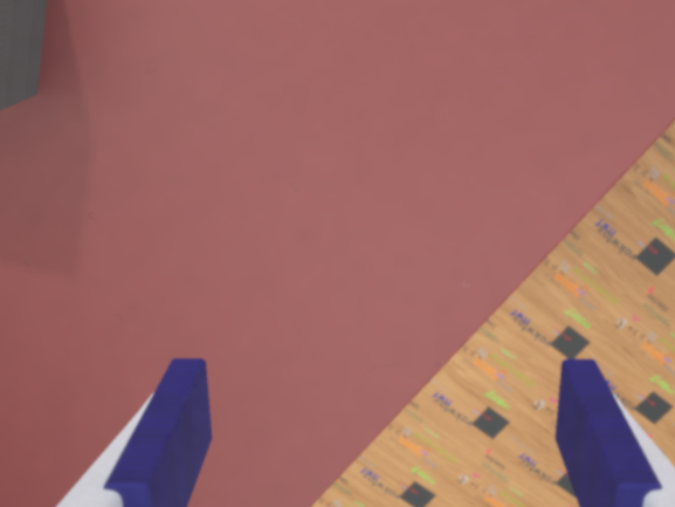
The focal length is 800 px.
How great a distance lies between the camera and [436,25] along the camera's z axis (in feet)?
0.853

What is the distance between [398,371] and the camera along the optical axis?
308 millimetres

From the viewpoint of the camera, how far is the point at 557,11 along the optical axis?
256 mm

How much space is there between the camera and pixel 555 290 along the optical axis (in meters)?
1.178

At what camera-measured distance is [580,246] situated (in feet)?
3.772

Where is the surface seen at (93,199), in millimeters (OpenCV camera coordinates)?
(-86, -19, 289)

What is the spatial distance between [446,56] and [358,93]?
0.032m

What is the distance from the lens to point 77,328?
30.9 cm

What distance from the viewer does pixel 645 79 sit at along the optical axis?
0.262 m

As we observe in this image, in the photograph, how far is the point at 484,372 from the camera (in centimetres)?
123.4

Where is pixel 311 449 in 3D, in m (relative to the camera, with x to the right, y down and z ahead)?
(-0.010, 0.078, 0.323)

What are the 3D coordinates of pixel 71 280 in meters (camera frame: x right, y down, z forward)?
(-0.097, 0.010, 0.301)

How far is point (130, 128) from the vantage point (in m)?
0.279

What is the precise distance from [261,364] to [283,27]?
12.6cm

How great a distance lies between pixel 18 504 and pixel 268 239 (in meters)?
0.160

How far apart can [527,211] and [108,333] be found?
16.2cm
